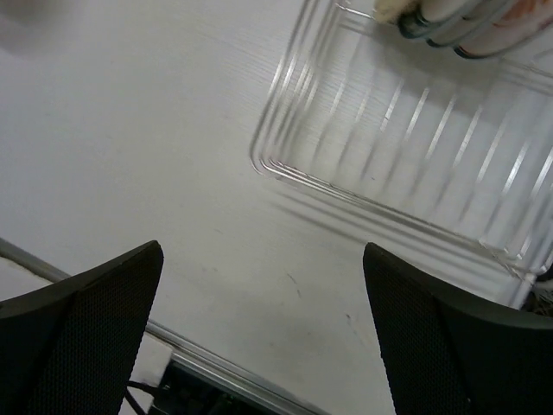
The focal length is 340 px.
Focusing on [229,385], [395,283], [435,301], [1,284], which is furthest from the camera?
[1,284]

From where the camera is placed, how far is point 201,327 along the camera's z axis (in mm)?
462

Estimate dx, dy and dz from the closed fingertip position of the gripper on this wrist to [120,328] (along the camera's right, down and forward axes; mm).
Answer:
(-45, 21, -39)

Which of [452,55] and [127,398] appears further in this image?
[127,398]

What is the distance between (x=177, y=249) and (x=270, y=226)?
5.26 inches

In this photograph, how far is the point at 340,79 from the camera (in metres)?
0.416

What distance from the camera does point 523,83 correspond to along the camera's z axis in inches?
15.13

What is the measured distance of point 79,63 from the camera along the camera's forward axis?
18.53 inches

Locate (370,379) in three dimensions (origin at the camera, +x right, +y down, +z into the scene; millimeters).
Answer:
(120, 214, 430)

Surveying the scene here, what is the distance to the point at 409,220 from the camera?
412mm

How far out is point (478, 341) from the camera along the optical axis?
65mm

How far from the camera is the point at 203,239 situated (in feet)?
1.493

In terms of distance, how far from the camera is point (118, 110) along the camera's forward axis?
465 millimetres

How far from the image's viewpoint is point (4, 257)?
19.92 inches

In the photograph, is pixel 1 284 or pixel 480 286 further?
pixel 1 284

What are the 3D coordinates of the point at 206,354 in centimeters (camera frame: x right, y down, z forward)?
(-9.7, 19.4, 46.3)

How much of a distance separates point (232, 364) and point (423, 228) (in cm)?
30.7

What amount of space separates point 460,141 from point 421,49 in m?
0.119

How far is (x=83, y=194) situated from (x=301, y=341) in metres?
0.367

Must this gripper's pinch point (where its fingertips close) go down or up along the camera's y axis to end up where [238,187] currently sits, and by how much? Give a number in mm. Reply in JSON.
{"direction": "up", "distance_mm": 50}

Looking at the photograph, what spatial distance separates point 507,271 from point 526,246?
0.035 metres

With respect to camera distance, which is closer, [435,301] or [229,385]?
[435,301]

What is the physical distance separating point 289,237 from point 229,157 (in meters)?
0.130

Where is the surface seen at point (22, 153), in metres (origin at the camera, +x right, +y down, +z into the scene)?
(-0.374, -0.087, 0.492)

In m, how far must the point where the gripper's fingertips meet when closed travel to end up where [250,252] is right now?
0.300

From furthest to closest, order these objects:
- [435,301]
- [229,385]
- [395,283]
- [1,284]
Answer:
1. [1,284]
2. [229,385]
3. [395,283]
4. [435,301]

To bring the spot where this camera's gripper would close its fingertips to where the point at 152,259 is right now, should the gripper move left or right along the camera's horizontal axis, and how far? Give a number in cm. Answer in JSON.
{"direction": "left", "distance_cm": 4.5}
